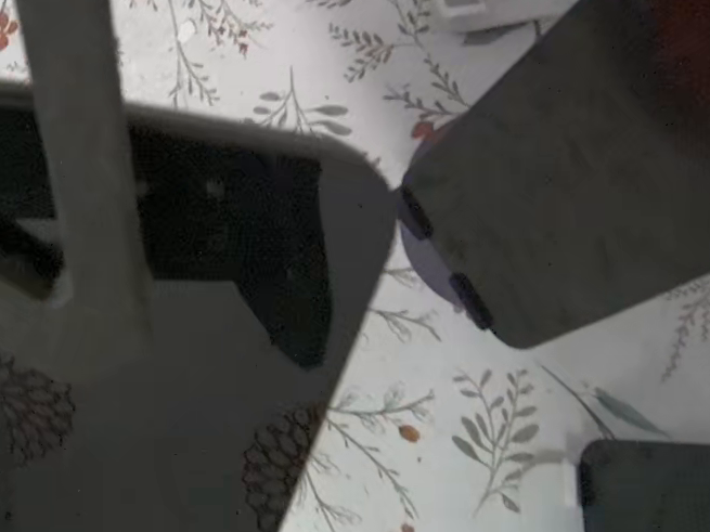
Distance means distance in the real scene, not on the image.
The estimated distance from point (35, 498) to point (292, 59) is 0.257 m.
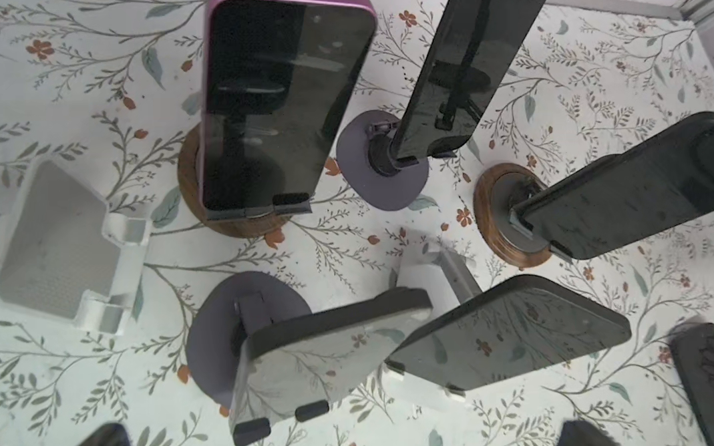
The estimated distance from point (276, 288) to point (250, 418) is 0.088 m.
